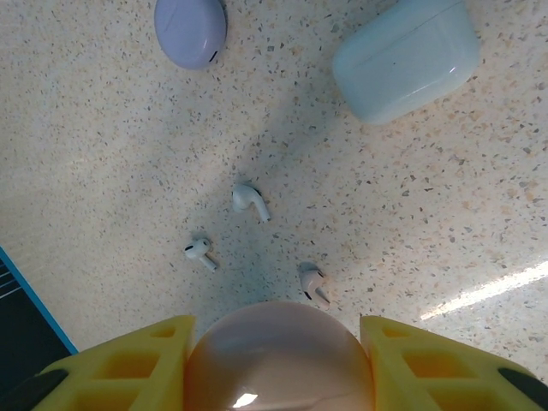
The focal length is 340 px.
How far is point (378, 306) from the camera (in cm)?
22.0
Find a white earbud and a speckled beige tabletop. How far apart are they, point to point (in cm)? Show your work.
White earbud: pixel (244, 197), depth ≈ 23.2 cm
Speckled beige tabletop: pixel (103, 154), depth ≈ 32.2 cm
Gap in the image plane ≈ 15.2 cm
Depth gap = 32.2 − 23.2 = 9.0 cm
Distance = √(gap in the image plane² + depth gap²) = √(15.2² + 9.0²) = 17.7 cm
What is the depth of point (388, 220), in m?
0.20
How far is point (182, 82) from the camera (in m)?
0.24
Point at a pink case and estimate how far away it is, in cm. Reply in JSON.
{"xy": [278, 372], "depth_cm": 7.5}
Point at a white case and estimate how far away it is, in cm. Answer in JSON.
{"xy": [405, 59], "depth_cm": 14.3}
